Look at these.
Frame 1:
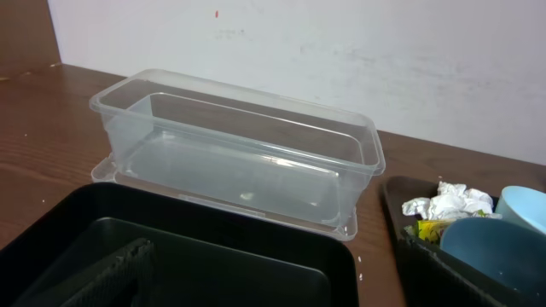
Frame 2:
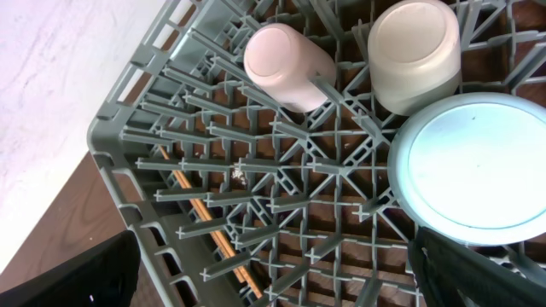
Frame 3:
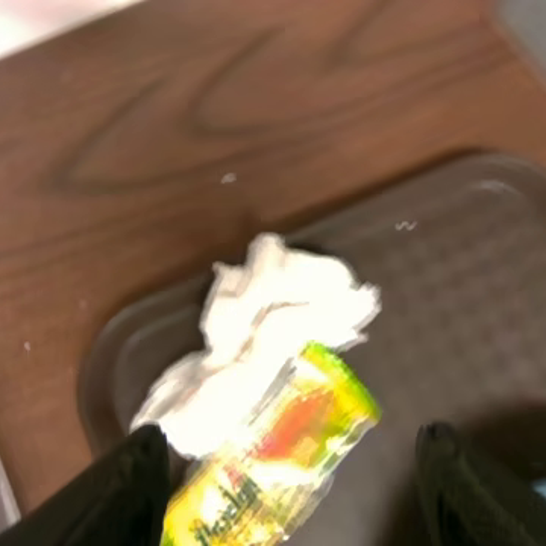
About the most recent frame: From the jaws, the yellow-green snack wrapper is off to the left as seen in the photo.
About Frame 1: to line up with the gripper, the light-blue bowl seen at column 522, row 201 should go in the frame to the left.
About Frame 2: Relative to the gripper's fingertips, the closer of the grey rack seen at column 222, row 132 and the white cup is the white cup.
